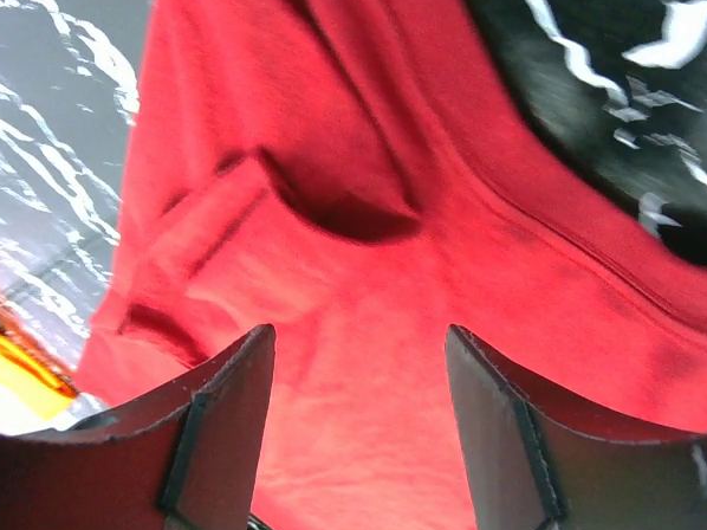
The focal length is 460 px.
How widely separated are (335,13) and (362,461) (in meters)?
0.298

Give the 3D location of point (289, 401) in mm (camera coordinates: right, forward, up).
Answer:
(-46, 329, -97)

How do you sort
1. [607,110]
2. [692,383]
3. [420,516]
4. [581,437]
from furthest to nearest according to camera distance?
[420,516] → [692,383] → [607,110] → [581,437]

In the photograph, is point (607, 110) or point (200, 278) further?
point (200, 278)

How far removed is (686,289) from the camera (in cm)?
13.3

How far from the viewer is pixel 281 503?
0.524 meters

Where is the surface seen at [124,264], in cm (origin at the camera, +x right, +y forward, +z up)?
(-15.2, 30.9, 0.0)

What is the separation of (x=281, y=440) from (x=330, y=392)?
130mm

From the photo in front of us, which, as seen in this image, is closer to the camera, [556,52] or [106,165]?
[556,52]

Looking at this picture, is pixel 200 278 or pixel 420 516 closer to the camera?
pixel 200 278

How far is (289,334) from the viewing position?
26.3 centimetres

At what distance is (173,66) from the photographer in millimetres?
178

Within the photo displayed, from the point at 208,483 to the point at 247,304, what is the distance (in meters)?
0.166

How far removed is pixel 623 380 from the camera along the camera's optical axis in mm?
167

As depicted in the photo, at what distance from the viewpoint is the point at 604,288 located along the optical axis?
0.488 ft

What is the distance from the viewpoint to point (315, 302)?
228 mm

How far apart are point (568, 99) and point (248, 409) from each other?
0.116m

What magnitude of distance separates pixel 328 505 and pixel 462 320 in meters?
0.342

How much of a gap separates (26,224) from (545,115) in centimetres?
38.5

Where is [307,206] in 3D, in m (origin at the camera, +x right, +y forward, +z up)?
(-0.018, 0.185, 0.023)

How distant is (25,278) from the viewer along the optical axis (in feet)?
1.468

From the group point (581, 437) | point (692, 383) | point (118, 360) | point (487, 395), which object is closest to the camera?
point (581, 437)

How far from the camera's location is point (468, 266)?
0.170 m
